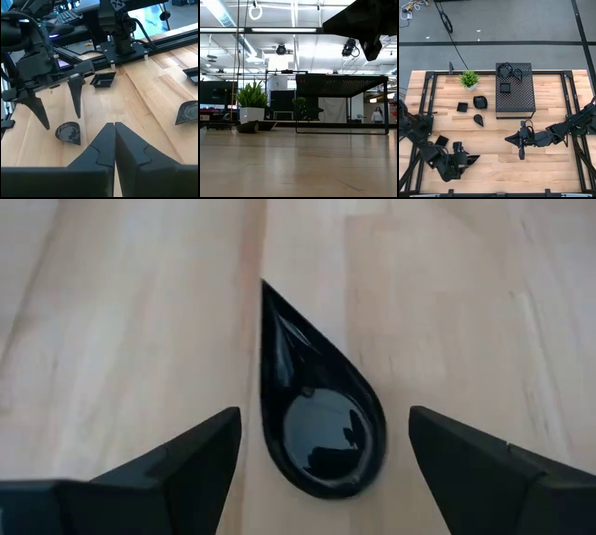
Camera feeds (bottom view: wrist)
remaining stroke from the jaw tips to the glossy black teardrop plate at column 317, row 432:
3 centimeters.
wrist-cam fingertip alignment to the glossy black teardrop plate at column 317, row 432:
Left by 0 centimeters; down by 2 centimeters.
